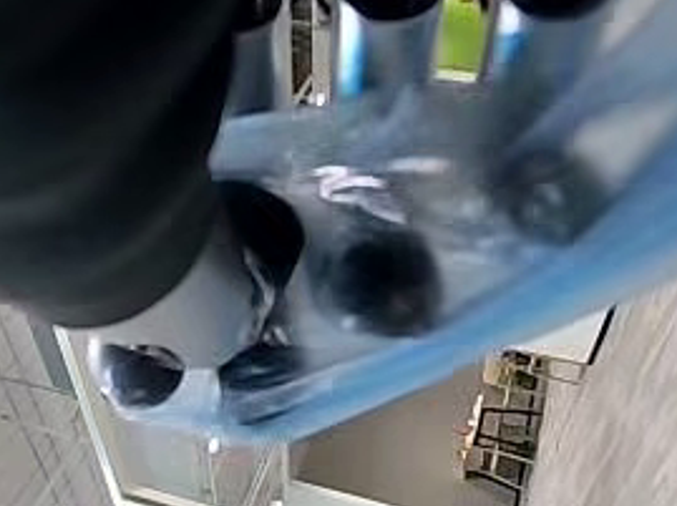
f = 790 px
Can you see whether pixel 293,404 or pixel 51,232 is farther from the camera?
As for pixel 293,404 and pixel 51,232, the farther away is pixel 293,404.
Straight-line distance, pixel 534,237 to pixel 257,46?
distance from pixel 534,237 to pixel 257,46 is roughly 6.3 cm
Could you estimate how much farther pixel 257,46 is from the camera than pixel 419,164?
The additional distance from the camera to pixel 257,46, beyond pixel 419,164, is 3.9 cm.
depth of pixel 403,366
The camera sees pixel 403,366 at a depth of 10.9 cm.
